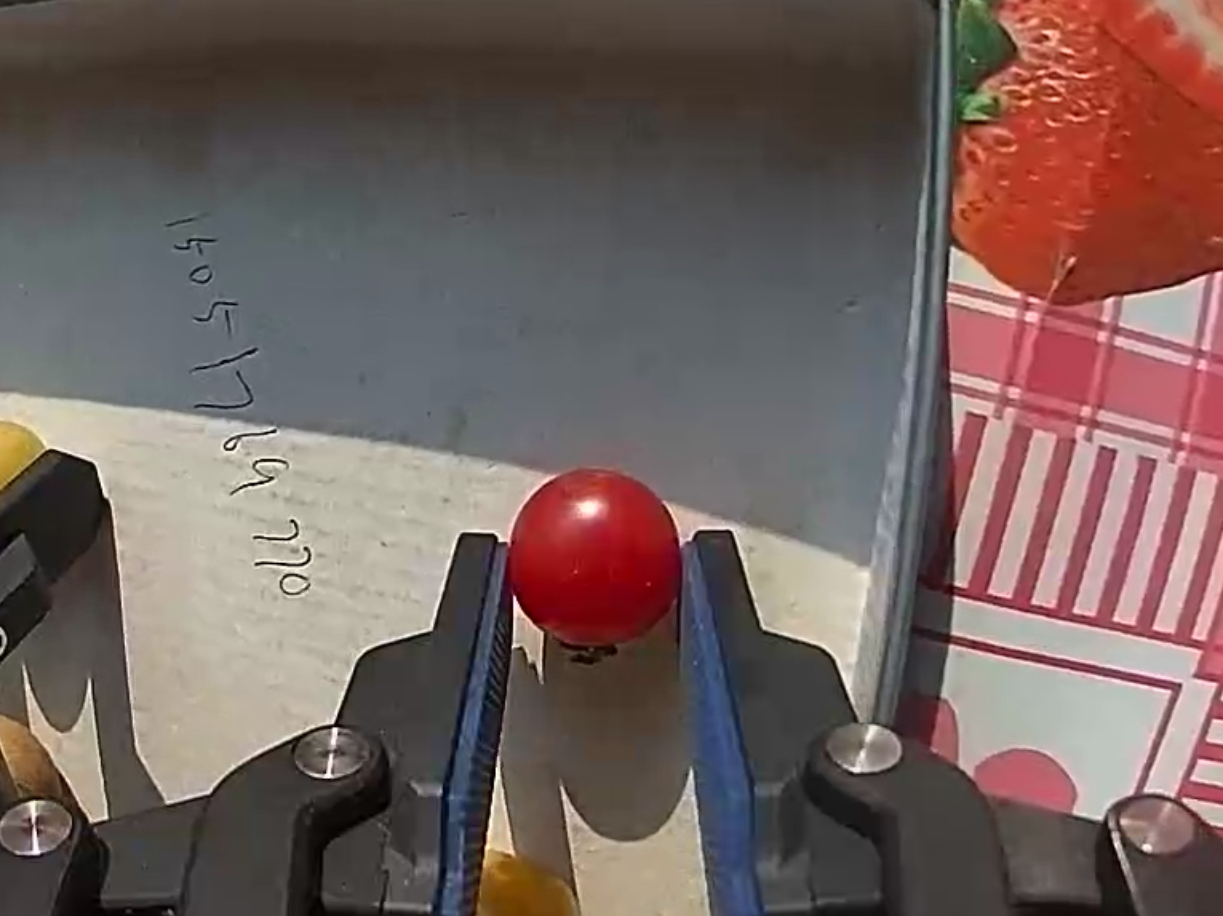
<question>Need depth of the red cherry tomato at pixel 595,542 from the camera. In centimeters, please. Leave out the unit.</question>
<answer>11.3</answer>
<question>Estimate the red cherry tomato at pixel 595,542's real width, not how big it looks in the image. In centimeters, please. Leave out the unit.</question>
<answer>2.0</answer>
